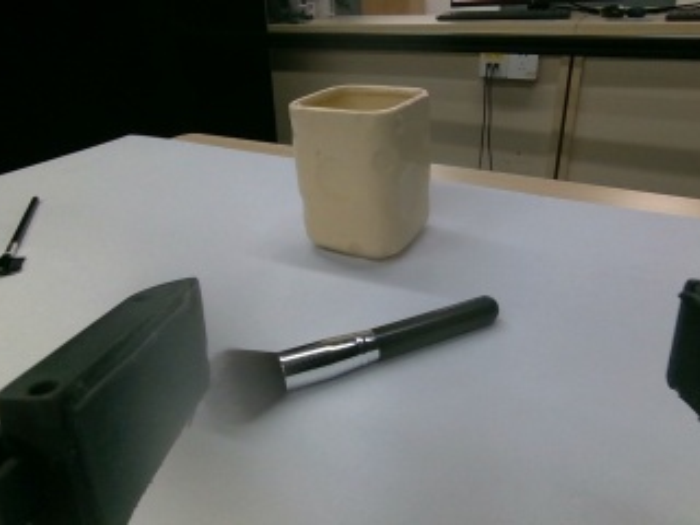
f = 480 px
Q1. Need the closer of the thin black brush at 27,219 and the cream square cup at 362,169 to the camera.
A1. cream square cup

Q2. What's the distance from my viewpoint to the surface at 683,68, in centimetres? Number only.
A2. 119.1

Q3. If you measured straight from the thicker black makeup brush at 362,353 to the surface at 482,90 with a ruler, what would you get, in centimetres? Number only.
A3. 140.4

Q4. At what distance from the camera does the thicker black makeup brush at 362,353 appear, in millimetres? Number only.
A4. 248

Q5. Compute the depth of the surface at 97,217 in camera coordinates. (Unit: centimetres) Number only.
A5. 46.4

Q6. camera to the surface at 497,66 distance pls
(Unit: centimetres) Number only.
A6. 138.9

